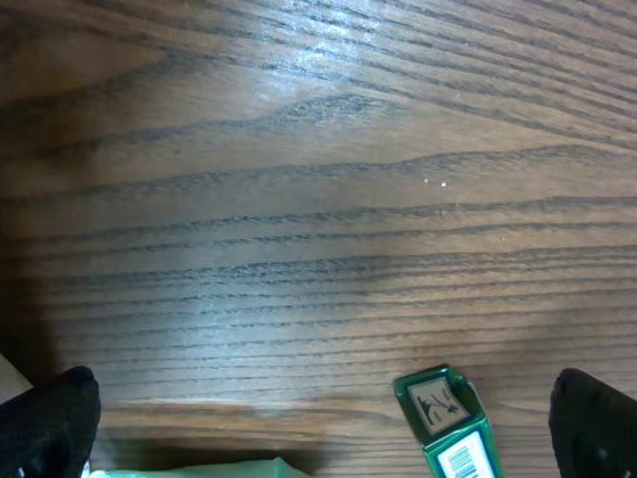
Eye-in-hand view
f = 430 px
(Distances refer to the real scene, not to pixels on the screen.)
Measure the straight-line distance from point (228,406) to point (463,61). No need to be exact. Write numbers in words. fifteen centimetres
How far from point (405,136) is point (441,433)? No need to be exact. Write numbers in words. eleven centimetres
Nearer to camera: point (443,314), or point (596,393)? point (596,393)
depth of point (228,406) relative to point (405,136), how much more
No need to be exact. Write numbers in words. four centimetres
How far into the scene is point (463,61), counting from the camera? No need to be exact. Write numbers in words. twelve centimetres
